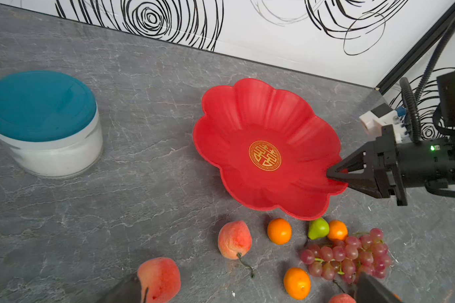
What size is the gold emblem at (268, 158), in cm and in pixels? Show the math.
Actual span ≈ 6.0 cm
Edges: (250, 146), (279, 165)
Span in pixels = √((279 − 250)² + (165 − 146)²) = 35 px
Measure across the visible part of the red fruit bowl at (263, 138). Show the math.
Actual span ≈ 24.2 cm
Edges: (209, 89), (327, 207)
Span in pixels = √((327 − 209)² + (207 − 89)²) = 167 px
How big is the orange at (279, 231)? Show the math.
Actual span ≈ 3.3 cm
Edges: (267, 231), (291, 231)
Span in pixels = 291 − 267 = 24 px
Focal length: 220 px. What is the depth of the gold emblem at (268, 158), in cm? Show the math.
Depth = focal length × actual span / span in pixels = 220 × 6.0 / 35 = 37.7 cm
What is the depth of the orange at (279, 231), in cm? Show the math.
Depth = focal length × actual span / span in pixels = 220 × 3.3 / 24 = 30.2 cm
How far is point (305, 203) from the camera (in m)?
0.32
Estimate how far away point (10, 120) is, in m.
0.20
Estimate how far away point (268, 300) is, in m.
0.27
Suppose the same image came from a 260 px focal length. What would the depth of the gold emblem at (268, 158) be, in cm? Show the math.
Depth = focal length × actual span / span in pixels = 260 × 6.0 / 35 = 44.6 cm
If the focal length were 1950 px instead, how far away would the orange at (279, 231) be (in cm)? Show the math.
Depth = focal length × actual span / span in pixels = 1950 × 3.3 / 24 = 268.1 cm
